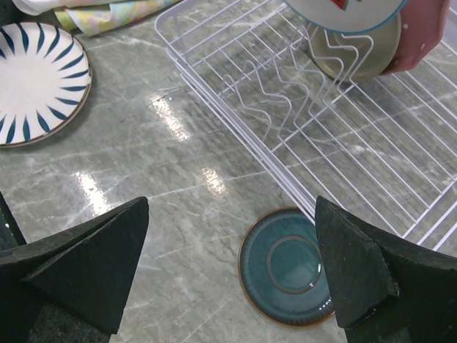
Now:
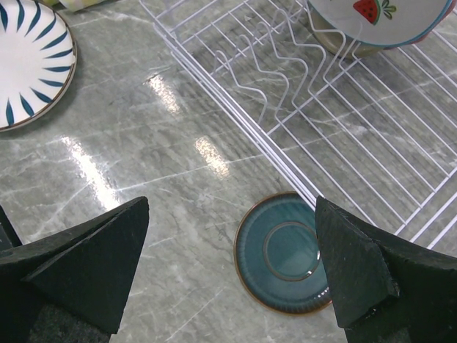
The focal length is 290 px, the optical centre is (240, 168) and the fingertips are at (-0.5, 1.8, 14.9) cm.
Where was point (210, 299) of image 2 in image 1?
[214, 311]
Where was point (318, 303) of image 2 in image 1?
[319, 316]
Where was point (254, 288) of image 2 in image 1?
[257, 300]
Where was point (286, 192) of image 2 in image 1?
[288, 207]
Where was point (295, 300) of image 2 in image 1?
[297, 312]
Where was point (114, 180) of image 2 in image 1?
[123, 194]
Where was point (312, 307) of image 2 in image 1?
[314, 319]
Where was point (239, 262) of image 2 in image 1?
[243, 275]
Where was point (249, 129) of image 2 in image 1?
[253, 147]
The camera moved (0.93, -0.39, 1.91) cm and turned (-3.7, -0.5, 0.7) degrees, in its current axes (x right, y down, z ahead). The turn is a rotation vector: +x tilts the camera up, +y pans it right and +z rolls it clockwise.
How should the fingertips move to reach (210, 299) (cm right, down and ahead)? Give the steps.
Same point in image 1: (214, 311)
Lens distortion: small
Corrected for the turn = (214, 311) rotated by (3.7, 0.5, -0.7) degrees = (219, 289)
Shift in y = 289 - 299 = -10 px
Pixels from centre = 289 - 168 = 121 px
Depth = (focal length · move down - pixels from centre · move ahead) / shift = (290 · (-0.39) - 121 · 1.91) / (-10) = (-113.1 - 231.11) / (-10) = -344.21 / (-10) = 34.4 cm
Right of the camera = (x - centre x) · depth / focal length = (210 - 240) · 34.4 / 290 = -3.6 cm
Down from the camera = (y - centre y) · depth / focal length = (299 - 168) · 34.4 / 290 = 15.5 cm
Offset = (right, down, depth) - fingertips = (-3.6, 15.5, 34.4) - (-0.5, 1.8, 14.9) = (-3.1, 13.7, 19.5) cm
Would the fingertips close on that exact spot? no
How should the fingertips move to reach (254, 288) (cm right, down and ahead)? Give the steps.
Same point in image 1: (257, 300)
Lens distortion: small
Corrected for the turn = (257, 300) rotated by (3.7, 0.5, -0.7) degrees = (261, 278)
Shift in y = 278 - 288 = -10 px
Pixels from centre = 278 - 168 = 110 px
Depth = (focal length · move down - pixels from centre · move ahead) / shift = (290 · (-0.39) - 110 · 1.91) / (-10) = (-113.1 - 210.1) / (-10) = -323.2 / (-10) = 32.3 cm
Right of the camera = (x - centre x) · depth / focal length = (254 - 240) · 32.3 / 290 = 1.6 cm
Down from the camera = (y - centre y) · depth / focal length = (288 - 168) · 32.3 / 290 = 13.4 cm
Offset = (right, down, depth) - fingertips = (1.6, 13.4, 32.3) - (-0.5, 1.8, 14.9) = (2.1, 11.6, 17.4) cm
Would the fingertips close on that exact spot? no
